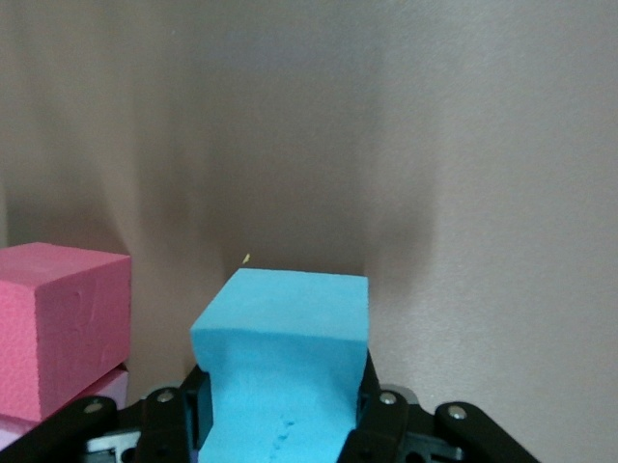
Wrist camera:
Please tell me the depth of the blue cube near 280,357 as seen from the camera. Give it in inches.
around 4.9in
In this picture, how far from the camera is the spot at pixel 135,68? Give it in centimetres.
around 18.4cm
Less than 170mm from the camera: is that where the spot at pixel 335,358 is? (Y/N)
Y
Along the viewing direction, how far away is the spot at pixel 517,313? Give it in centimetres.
around 17.3cm
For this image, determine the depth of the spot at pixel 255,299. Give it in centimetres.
around 14.6cm
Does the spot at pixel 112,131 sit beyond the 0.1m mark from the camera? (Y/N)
Y
